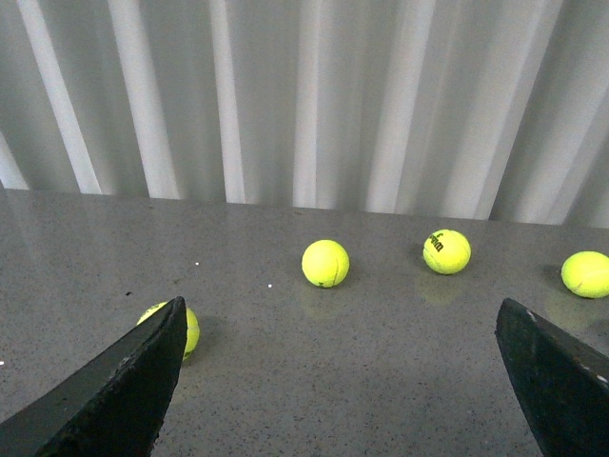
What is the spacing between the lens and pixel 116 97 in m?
0.691

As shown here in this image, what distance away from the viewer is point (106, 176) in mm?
767

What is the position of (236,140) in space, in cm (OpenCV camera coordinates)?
(-12.3, -17.1, 69.2)

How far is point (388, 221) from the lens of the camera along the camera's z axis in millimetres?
738

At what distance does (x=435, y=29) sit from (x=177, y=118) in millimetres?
463

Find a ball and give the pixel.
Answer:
(193, 329)

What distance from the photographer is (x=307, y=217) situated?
737mm

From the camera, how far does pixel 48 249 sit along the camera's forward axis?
0.601 m

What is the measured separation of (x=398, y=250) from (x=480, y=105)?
291 millimetres

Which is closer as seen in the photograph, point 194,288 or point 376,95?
point 194,288

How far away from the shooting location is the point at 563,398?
78 mm

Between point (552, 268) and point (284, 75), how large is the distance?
552 mm

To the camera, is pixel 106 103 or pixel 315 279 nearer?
pixel 315 279

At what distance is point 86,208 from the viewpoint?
72.5cm

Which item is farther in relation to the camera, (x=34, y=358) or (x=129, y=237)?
(x=129, y=237)

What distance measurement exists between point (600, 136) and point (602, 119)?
0.110 feet

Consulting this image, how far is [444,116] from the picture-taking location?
26.61 inches

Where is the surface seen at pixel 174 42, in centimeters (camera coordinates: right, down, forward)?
(-21.7, -32.2, 63.3)
